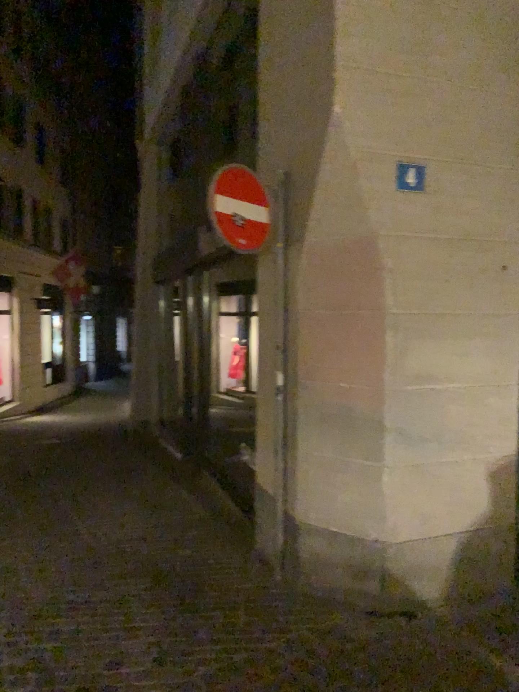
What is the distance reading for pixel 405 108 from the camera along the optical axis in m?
3.28

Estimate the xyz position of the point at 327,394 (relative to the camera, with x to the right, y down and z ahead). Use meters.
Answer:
(0.41, 0.34, 3.47)

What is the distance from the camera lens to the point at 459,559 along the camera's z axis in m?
3.58

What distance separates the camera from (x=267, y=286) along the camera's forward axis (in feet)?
12.1

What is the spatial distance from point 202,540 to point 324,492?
150 centimetres

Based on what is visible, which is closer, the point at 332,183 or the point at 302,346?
the point at 332,183

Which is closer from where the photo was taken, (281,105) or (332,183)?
(332,183)

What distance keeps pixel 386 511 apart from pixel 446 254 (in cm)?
155

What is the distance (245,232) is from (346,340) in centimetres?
90

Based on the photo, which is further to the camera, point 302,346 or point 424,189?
point 302,346

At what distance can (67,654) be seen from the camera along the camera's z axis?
2830 mm

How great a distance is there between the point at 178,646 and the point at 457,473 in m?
1.86

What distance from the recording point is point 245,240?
358cm

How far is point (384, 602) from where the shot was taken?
132 inches

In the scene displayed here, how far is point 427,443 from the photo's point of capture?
3.43 metres

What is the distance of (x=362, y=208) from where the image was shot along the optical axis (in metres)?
3.29

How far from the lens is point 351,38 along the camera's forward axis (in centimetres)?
310

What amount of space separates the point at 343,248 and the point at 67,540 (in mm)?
3199

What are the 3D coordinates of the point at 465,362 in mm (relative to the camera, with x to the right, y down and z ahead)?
(1236, 143, 3465)

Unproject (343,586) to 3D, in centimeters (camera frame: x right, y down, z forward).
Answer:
(51, 149, 347)

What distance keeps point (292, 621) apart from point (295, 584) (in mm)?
445
